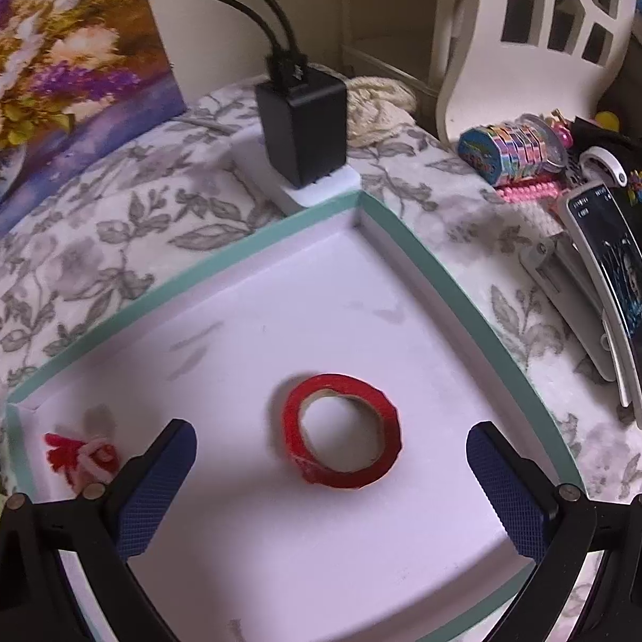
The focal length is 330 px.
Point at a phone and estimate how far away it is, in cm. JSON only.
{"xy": [594, 222], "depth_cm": 13.9}
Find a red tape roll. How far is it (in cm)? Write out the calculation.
Position in the image: (327, 384)
Endpoints: (283, 431), (400, 431)
Apparent size = 400 - 283 = 117 px
Actual size ≈ 5.3 cm
Depth = focal length · actual size / apparent size = 330 · 5.3 / 117 = 14.9 cm
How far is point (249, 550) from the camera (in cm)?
13.3
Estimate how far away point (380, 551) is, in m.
0.131
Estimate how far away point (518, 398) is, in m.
0.142
